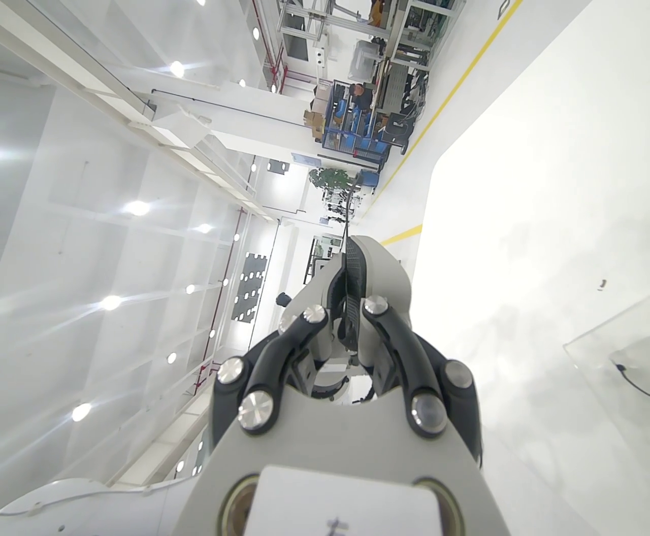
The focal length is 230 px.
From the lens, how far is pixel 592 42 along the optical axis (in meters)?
0.276

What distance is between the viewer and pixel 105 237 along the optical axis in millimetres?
3849

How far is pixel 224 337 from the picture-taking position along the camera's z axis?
7.089 meters

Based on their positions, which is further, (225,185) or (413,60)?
(225,185)

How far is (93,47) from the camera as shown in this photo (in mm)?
3354

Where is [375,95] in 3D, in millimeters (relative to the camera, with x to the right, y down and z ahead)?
(463, -2316, 3358)

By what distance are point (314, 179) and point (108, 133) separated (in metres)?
3.634

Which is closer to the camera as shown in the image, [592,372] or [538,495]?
[592,372]

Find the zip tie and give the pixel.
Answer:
(348, 198)

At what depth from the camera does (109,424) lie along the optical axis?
4234 millimetres

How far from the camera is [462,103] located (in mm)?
2087

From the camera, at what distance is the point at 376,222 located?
4.544 meters

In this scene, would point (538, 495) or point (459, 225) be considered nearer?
point (538, 495)

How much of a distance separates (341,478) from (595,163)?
1.237ft

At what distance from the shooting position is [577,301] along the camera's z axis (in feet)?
0.795

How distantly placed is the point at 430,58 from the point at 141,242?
5940mm

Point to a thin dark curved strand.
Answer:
(627, 376)

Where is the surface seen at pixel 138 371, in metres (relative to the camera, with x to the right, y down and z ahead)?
(-4.274, 2.497, 4.688)

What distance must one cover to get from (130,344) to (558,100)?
253.78 inches
